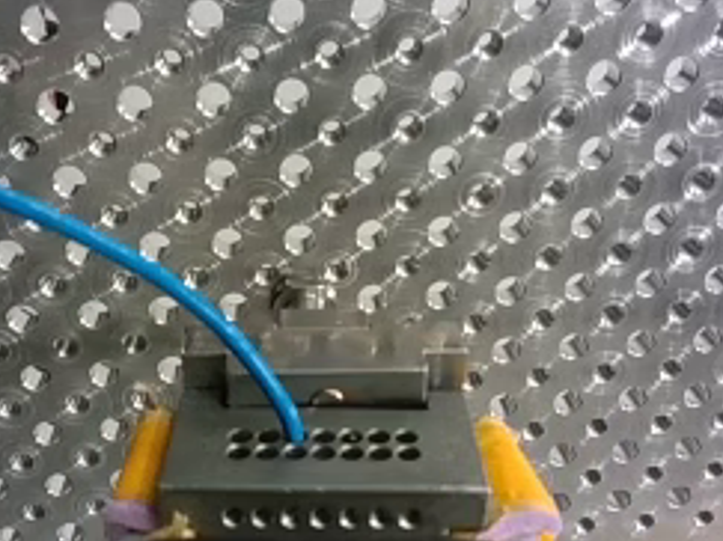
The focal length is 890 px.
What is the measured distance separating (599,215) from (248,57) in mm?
104

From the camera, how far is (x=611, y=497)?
0.970 feet

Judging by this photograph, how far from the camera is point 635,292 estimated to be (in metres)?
0.26

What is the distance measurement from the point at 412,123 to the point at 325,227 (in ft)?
0.12

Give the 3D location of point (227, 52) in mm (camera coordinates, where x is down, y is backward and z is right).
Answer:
(-54, -222, -33)

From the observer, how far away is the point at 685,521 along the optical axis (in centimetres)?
30.1

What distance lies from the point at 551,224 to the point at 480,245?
0.02m

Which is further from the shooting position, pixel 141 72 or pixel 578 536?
pixel 578 536

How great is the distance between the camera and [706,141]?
0.24 meters

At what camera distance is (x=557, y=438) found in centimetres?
28.1

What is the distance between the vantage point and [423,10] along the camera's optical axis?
0.22 metres

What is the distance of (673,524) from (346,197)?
0.529ft

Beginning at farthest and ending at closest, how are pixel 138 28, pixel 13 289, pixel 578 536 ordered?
pixel 578 536
pixel 13 289
pixel 138 28

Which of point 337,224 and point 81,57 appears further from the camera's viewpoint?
point 337,224

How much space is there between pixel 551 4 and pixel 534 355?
10.0 centimetres

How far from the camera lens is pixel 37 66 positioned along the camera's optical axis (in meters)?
0.22

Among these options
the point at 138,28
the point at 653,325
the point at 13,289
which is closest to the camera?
the point at 138,28

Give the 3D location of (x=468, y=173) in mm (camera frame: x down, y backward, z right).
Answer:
(-26, -241, 28)

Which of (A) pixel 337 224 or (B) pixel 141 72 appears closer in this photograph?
(B) pixel 141 72

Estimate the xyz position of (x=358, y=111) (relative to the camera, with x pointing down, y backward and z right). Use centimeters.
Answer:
(-4.1, -23.1, -0.1)

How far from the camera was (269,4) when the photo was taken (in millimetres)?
218

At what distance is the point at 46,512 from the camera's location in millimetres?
277

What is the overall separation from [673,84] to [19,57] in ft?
0.54
